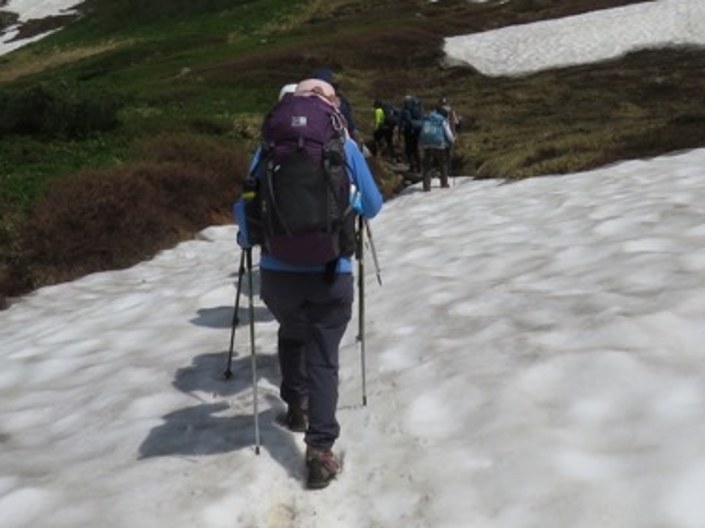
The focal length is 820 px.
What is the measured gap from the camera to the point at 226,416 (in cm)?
669

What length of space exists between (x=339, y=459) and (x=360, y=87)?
28.4 metres

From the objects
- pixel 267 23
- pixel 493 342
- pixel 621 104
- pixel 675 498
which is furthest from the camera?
pixel 267 23

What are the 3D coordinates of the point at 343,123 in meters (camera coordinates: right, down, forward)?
(-0.06, -0.98, 5.79)

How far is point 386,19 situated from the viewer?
4871 cm

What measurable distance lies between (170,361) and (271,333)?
1208mm

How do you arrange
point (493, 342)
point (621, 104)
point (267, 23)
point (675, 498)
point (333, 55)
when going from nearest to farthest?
point (675, 498), point (493, 342), point (621, 104), point (333, 55), point (267, 23)

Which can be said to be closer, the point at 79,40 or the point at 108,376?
the point at 108,376

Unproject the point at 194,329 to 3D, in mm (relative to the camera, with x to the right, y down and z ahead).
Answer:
(-1764, 740, 9266)

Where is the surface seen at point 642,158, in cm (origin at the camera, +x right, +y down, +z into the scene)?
(539, -195, 1529)

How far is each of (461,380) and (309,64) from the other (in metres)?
31.3

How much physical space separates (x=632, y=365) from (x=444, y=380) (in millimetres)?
1465

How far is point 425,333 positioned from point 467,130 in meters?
19.0

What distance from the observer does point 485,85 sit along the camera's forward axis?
3283 cm

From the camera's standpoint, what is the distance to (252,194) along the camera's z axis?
18.4 feet

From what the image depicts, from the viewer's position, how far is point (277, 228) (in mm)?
5380

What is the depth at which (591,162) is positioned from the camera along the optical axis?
52.7 feet

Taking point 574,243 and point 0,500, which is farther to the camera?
point 574,243

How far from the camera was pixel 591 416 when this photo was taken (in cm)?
530

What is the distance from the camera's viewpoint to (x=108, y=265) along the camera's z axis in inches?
565

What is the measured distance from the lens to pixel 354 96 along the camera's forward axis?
31372mm

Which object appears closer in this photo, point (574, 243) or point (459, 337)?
point (459, 337)

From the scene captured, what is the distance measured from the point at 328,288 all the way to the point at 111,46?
204 feet
